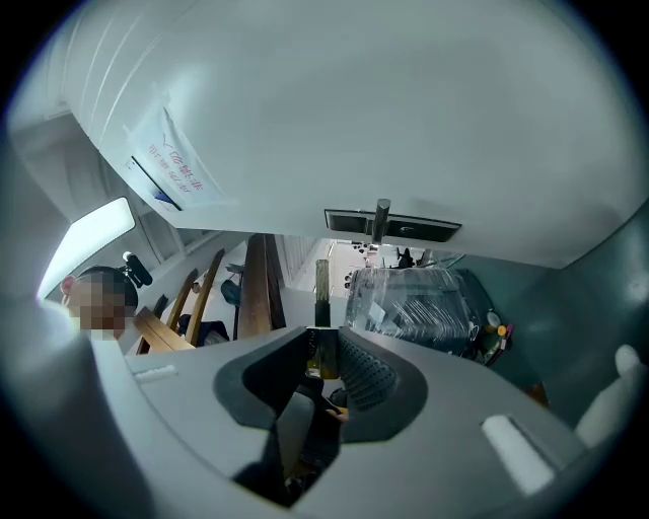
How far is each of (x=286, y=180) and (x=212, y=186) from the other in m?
0.219

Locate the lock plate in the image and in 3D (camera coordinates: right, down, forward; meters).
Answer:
(390, 225), at (0.147, -0.072, 0.320)

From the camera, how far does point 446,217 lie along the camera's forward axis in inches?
10.58

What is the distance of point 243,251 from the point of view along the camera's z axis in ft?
10.664

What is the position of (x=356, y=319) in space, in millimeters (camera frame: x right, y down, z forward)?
(181, 354, 829)

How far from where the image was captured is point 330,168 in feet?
0.799

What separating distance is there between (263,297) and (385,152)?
41.62 inches

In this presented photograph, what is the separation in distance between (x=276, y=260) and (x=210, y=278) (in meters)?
1.599

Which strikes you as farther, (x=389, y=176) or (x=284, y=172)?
(x=284, y=172)

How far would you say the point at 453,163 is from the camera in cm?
17.2

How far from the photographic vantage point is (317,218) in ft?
1.213

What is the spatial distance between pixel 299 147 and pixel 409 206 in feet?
0.760

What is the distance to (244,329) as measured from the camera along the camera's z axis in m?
0.785

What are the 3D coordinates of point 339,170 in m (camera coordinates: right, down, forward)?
(0.025, -0.152, 0.244)

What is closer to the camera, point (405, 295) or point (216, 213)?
point (216, 213)

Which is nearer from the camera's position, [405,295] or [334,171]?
[334,171]

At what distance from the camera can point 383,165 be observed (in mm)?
216

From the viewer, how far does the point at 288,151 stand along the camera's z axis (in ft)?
0.740

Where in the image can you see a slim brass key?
(321, 290)
